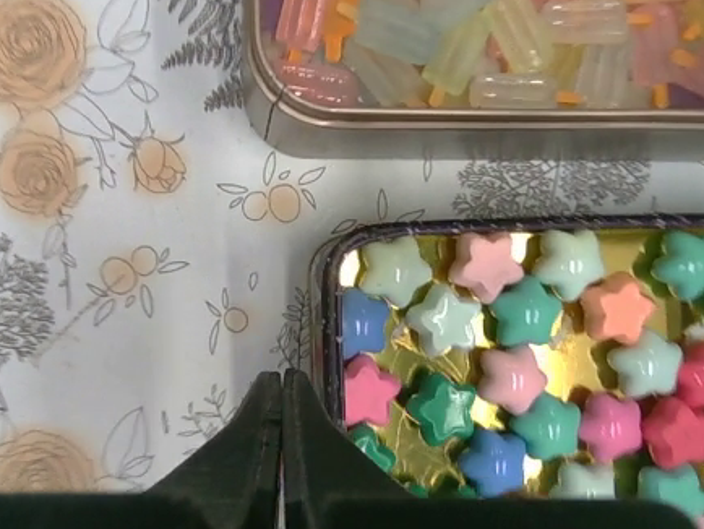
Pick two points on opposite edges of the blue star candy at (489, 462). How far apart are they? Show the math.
Actual size ≈ 2.1 cm
Edge pixels: (458, 461), (523, 465)
Size in the image = sqrt((523 - 458)^2 + (465 - 461)^2) = 65 px
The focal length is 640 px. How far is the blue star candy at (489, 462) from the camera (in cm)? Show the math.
Depth = focal length * actual size / size in the image = 640 * 2.1 / 65 = 20.7 cm
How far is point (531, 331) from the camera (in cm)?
20.8
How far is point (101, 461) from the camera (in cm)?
21.7
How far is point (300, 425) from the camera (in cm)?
10.7
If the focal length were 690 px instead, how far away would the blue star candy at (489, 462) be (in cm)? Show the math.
Depth = focal length * actual size / size in the image = 690 * 2.1 / 65 = 22.3 cm
